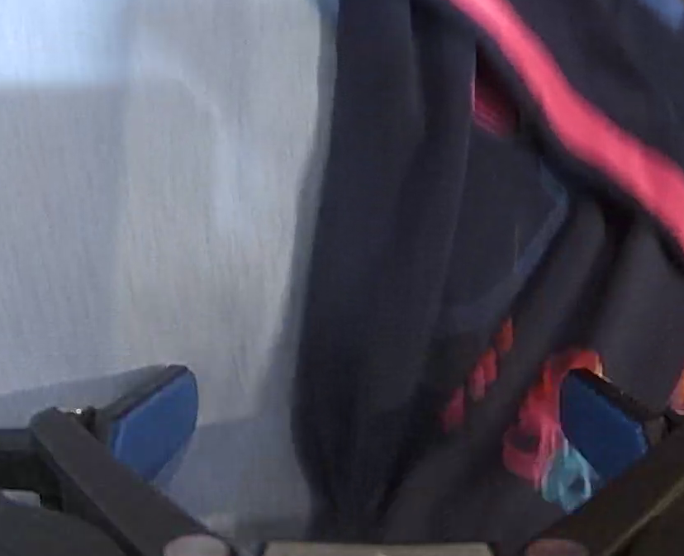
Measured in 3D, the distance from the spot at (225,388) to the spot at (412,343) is 48 millimetres.
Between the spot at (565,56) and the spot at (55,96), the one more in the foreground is the spot at (55,96).
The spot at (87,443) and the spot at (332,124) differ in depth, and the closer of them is the spot at (87,443).
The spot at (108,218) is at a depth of 139 millimetres.
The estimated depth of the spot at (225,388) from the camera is 145 millimetres.
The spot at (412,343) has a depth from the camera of 155 millimetres.
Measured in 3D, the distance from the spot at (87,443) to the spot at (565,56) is 184 millimetres.
